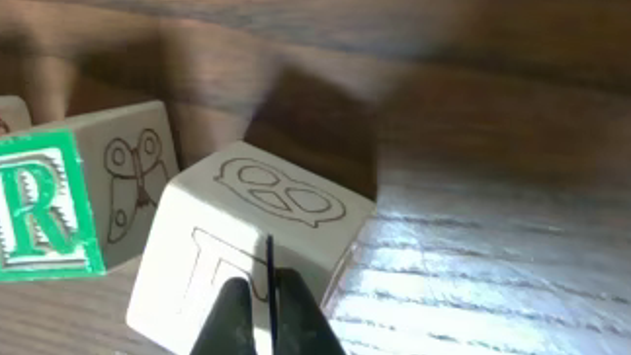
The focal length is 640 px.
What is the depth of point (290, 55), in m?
0.124
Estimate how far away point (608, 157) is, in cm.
10.2
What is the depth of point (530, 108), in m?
0.107
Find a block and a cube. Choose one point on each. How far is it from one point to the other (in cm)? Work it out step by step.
Block: pixel (67, 178), depth ≈ 11.3 cm
Cube: pixel (245, 196), depth ≈ 10.8 cm
Difference across the image ≈ 3.2 cm
Depth difference = 11.3 - 10.8 = 0.5 cm
Total distance = sqrt(difference across the image^2 + depth difference^2) = sqrt(3.2^2 + 0.5^2) = 3.2 cm
